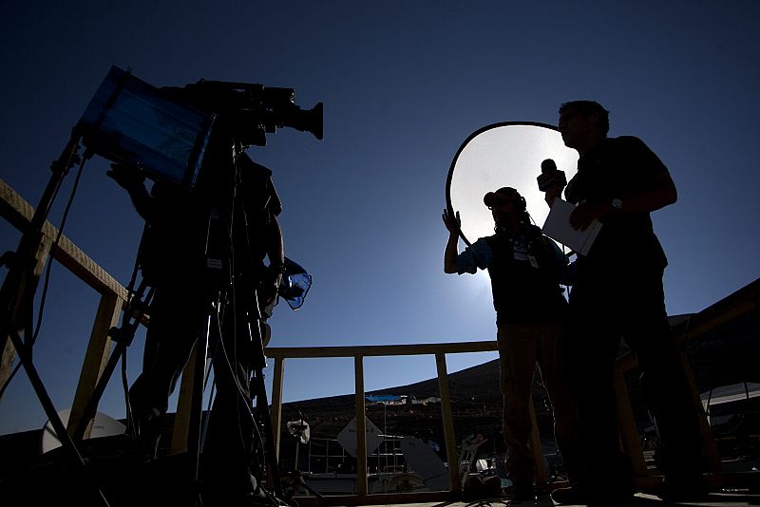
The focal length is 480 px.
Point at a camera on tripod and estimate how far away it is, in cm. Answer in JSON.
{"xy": [182, 122], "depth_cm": 196.5}
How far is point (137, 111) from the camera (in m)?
1.897
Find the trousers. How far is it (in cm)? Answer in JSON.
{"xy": [656, 366], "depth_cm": 225.9}
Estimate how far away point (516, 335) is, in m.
3.248
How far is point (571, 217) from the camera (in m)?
2.522
